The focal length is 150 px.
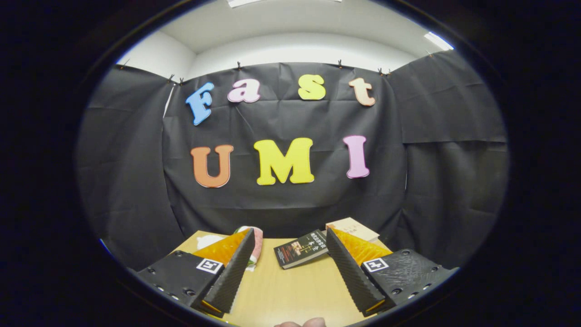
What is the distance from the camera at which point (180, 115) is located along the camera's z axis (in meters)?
0.83

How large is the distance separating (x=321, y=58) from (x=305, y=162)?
3.247ft

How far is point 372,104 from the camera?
2.939ft

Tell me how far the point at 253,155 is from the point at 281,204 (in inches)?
15.12

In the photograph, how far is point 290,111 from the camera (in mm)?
871

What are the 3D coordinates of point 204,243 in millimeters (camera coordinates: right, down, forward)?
(-440, 436, 512)

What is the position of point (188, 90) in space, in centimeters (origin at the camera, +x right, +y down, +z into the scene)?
(-91.1, -73.9, 82.4)

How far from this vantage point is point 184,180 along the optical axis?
0.83 meters

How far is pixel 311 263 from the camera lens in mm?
527

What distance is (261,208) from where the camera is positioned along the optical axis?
0.86 m

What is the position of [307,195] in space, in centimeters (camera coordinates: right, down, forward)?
(8.1, 20.5, 87.7)

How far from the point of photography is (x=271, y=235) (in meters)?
0.86

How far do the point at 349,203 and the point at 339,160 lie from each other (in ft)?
1.11

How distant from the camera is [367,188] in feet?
2.95

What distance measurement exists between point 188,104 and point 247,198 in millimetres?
971

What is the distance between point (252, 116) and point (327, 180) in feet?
2.17

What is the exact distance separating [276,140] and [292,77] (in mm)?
555

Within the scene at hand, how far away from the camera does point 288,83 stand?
86.1cm
